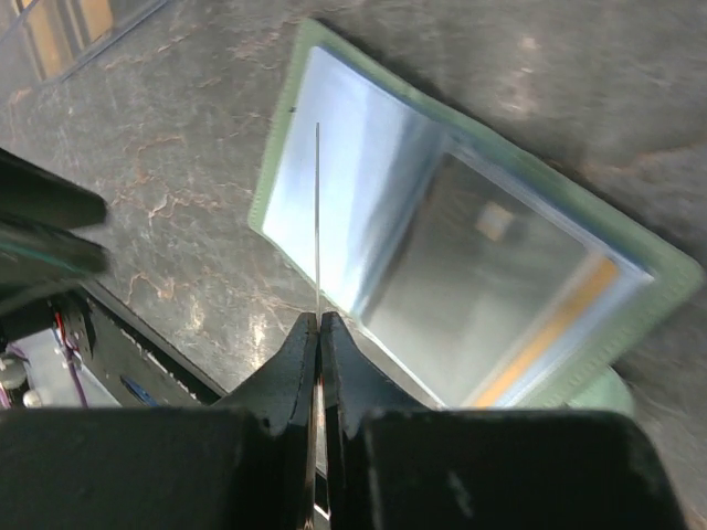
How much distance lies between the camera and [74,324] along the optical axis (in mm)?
504

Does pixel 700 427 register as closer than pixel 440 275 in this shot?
Yes

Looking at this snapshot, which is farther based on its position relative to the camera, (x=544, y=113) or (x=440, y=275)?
(x=440, y=275)

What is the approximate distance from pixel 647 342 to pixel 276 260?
16.6cm

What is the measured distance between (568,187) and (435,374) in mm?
94

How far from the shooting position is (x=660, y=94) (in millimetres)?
124

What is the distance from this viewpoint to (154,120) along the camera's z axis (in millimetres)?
285

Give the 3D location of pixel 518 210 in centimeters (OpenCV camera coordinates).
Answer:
(5.3, -1.8, 15.6)

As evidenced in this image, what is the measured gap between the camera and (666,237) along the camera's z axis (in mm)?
134

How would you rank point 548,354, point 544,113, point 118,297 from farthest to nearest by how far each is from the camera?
point 118,297, point 548,354, point 544,113

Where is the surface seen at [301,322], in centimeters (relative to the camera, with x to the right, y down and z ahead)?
(-1.4, 1.6, 12.8)

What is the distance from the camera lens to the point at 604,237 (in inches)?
5.64

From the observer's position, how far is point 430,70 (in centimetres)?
16.1

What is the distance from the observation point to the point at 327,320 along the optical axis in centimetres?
13.3

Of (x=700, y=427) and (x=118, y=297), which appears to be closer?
(x=700, y=427)

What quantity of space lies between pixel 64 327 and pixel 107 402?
0.100m

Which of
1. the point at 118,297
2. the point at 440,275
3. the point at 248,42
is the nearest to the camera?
the point at 440,275

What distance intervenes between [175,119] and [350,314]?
155 mm

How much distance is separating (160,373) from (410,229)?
314 millimetres

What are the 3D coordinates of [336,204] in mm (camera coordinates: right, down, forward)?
(-8, -26, 206)

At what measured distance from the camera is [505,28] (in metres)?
0.142

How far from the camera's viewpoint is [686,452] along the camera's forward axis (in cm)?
14.8

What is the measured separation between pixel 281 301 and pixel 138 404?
0.295 m
